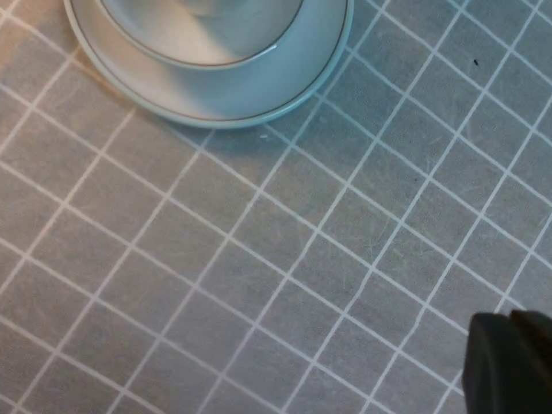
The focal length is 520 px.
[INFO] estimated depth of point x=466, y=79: 38.1 cm
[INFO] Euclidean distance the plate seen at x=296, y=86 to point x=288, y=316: 15.6 cm
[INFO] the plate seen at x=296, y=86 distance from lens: 34.7 cm
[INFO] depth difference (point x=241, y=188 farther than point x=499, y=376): 27.1 cm
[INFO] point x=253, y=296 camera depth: 35.4 cm
